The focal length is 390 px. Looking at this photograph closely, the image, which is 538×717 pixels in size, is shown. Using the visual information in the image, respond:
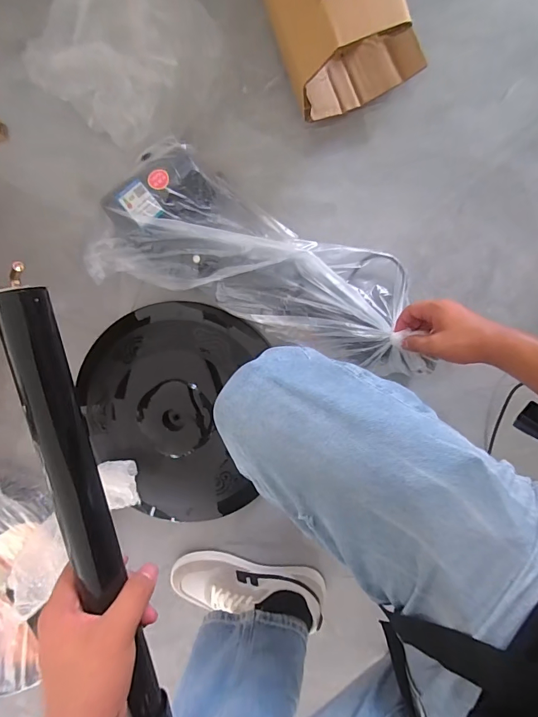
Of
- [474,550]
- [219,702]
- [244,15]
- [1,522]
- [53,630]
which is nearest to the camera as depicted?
[53,630]

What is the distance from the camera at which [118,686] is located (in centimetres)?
28.4

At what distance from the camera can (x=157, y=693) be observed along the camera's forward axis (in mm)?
347

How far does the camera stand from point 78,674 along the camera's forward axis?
0.275m

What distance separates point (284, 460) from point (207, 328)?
31.3 centimetres

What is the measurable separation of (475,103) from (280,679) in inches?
34.66

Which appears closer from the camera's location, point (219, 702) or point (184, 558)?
point (219, 702)

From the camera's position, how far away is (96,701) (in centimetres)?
27.0

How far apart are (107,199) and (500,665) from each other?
2.250 feet

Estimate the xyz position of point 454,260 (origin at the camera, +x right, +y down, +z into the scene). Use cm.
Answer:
(30.8, -16.3, 65.0)

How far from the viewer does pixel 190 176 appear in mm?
576

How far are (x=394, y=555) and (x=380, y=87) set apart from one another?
0.645 metres

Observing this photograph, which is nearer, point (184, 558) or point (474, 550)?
point (474, 550)

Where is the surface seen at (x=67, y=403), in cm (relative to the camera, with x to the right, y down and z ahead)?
(-15.8, 3.5, 30.7)

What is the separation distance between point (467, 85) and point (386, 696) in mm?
821

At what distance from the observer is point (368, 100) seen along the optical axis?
0.610 meters

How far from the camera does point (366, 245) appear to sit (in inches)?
25.87

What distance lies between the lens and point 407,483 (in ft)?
1.161

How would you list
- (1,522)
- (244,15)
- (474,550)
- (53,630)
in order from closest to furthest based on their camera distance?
(53,630) → (474,550) → (244,15) → (1,522)

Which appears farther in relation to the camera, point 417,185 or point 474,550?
point 417,185

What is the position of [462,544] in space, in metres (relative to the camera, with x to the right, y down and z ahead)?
(0.169, 0.163, 0.343)

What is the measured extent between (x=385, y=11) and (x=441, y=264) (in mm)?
350

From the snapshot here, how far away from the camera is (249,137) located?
64.6 cm
